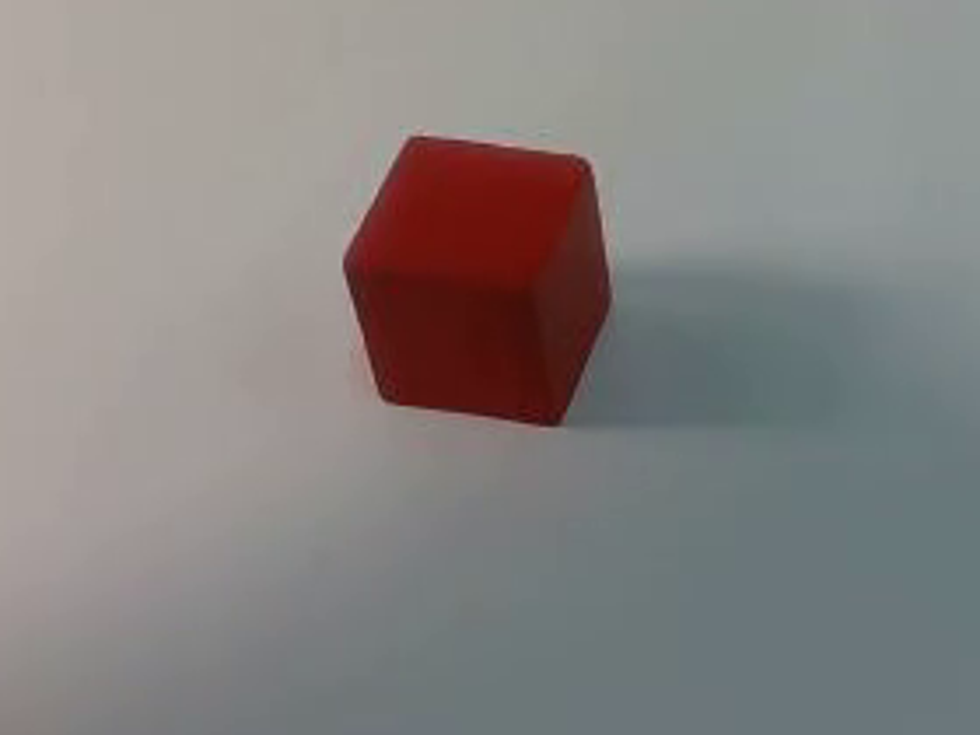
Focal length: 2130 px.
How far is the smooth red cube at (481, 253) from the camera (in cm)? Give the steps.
True size ≈ 6.6 cm
Edge pixels: (459, 412), (496, 148)
Apparent size = √((496 − 459)² + (412 − 148)²) = 267 px
Distance from the camera = focal length × true size ÷ apparent size = 2130 × 6.6 ÷ 267 = 52.7 cm
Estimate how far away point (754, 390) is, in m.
0.54
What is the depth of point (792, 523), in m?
0.51
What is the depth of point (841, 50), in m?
0.63
